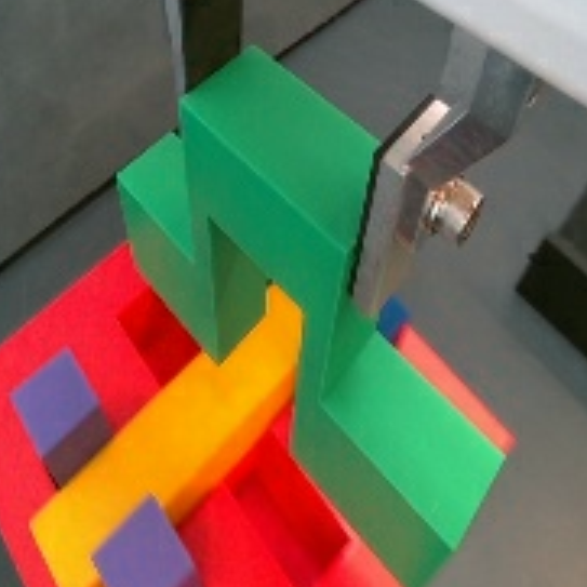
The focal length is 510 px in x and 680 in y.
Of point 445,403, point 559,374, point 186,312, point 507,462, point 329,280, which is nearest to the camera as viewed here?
point 329,280

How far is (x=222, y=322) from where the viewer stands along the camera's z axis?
212 millimetres

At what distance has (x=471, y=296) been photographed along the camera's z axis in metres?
0.398

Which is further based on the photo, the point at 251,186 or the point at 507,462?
the point at 507,462

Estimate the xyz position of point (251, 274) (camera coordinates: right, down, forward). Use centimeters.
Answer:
(-1.8, -0.6, 21.2)

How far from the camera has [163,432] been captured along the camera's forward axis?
0.805 ft

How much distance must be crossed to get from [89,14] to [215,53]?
0.299 m

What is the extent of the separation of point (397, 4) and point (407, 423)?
476mm

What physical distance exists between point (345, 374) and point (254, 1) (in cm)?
38.0

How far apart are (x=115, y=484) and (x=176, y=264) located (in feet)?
0.287

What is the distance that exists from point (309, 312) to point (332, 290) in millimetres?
16

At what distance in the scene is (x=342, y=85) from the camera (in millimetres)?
496

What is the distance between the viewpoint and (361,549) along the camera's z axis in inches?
10.12

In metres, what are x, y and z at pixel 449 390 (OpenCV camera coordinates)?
(0.089, 0.042, 0.300)

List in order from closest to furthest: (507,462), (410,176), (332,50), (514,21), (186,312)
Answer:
(514,21) < (410,176) < (186,312) < (507,462) < (332,50)

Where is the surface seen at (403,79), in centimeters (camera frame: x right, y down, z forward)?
(10.7, -15.7, 50.6)

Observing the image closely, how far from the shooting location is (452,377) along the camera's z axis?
30.4cm

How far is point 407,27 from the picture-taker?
0.543 metres

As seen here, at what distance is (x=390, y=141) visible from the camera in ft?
0.371

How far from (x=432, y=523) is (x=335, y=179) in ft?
0.277

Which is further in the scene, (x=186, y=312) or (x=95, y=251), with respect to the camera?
(x=95, y=251)

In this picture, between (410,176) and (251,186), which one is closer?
(410,176)

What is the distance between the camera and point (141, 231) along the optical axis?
0.733 ft
